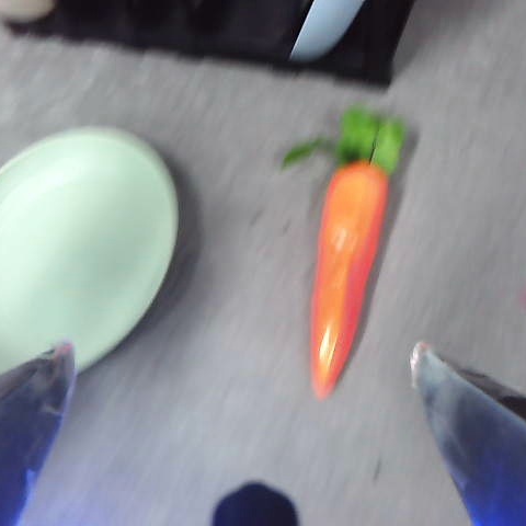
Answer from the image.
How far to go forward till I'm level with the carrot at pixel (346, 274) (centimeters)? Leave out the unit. 16.3
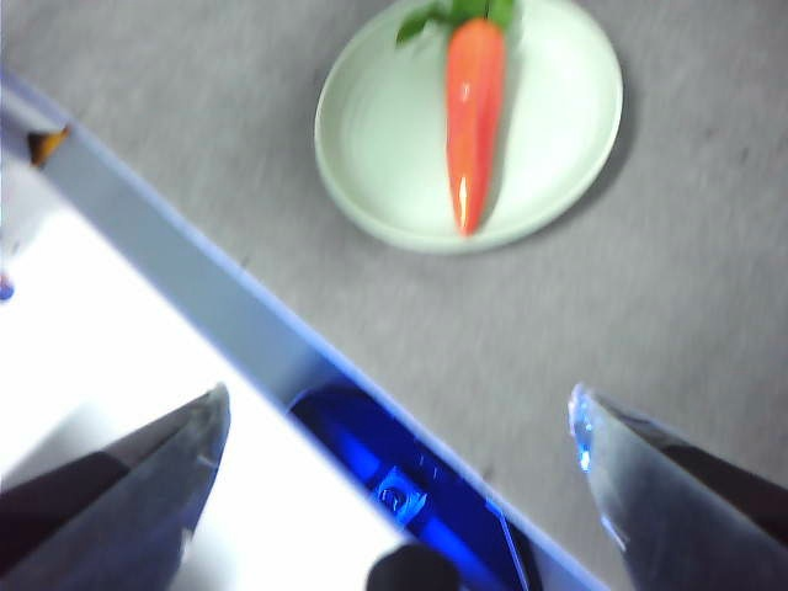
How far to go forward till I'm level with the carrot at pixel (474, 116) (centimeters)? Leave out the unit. 24.5
